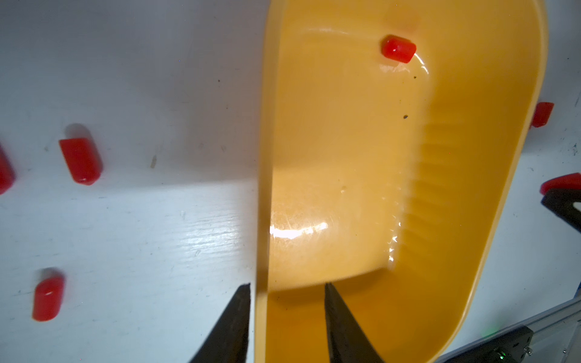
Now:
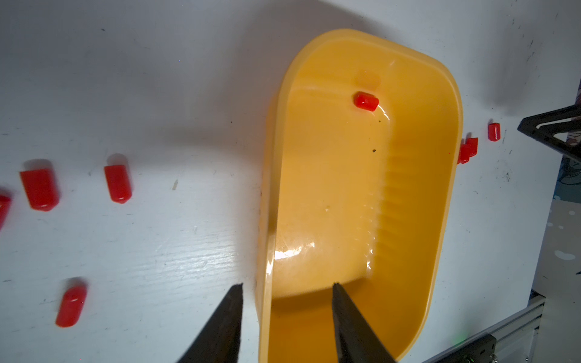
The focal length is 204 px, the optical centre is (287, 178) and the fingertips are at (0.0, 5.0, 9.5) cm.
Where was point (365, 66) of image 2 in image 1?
out of view
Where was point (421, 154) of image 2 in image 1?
[474, 120]
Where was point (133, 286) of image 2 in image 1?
[118, 277]
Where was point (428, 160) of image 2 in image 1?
[483, 127]
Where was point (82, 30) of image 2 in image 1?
out of view
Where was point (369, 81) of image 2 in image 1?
[405, 19]
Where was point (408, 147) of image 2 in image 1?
[455, 111]
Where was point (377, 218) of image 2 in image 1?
[405, 201]
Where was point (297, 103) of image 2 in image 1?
[304, 53]
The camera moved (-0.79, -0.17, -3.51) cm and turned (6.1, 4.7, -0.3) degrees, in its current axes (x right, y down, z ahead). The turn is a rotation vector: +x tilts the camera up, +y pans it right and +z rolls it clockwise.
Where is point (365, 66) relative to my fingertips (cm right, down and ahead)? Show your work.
Match in image 1: out of view, so can't triangulate
Depth: about 15.2 cm
Right of the camera: about 5.8 cm
Down from the camera: about -7.8 cm
Offset = (right, down, depth) - fingertips = (5.8, -7.8, 15.2) - (0.0, 5.0, 9.5) = (5.8, -12.8, 5.7) cm
Would the fingertips close on that exact spot? no
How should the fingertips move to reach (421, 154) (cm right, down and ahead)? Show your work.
Match in image 1: (474, 120)
Lens distortion: small
With the camera's turn undone = (474, 120) rotated by (-6.1, -4.7, 0.3) degrees = (442, 147)
Parallax in x = 442 - 421 = 21 px
Pixels from centre = 442 - 287 = 155 px
Depth = (focal length * move right - pixels from centre * move ahead) / parallax = (204 * (-0.79) - 155 * (-3.51)) / 21 = (-161.16 - (-544.05)) / 21 = 382.89 / 21 = 18.2 cm
Right of the camera = (x - centre x) * depth / focal length = (421 - 287) * 18.2 / 204 = 12.0 cm
Down from the camera = (y - centre y) * depth / focal length = (154 - 178) * 18.2 / 204 = -2.1 cm
Offset = (right, down, depth) - fingertips = (12.0, -2.1, 18.2) - (0.0, 5.0, 9.5) = (12.0, -7.1, 8.7) cm
Would the fingertips close on that exact spot? no
